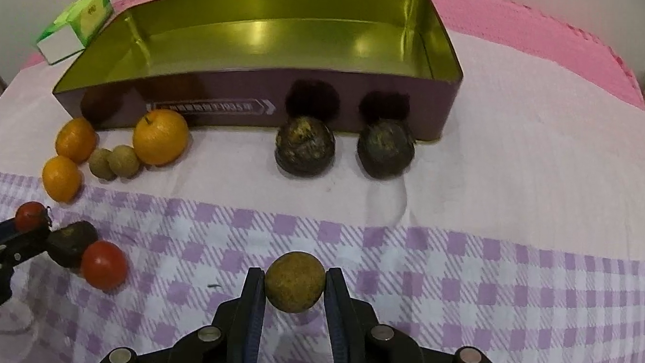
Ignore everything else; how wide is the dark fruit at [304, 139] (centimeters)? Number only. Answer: 3.6
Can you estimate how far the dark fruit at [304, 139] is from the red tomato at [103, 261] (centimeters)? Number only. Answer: 14.1
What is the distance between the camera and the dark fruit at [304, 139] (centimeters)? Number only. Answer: 17.2
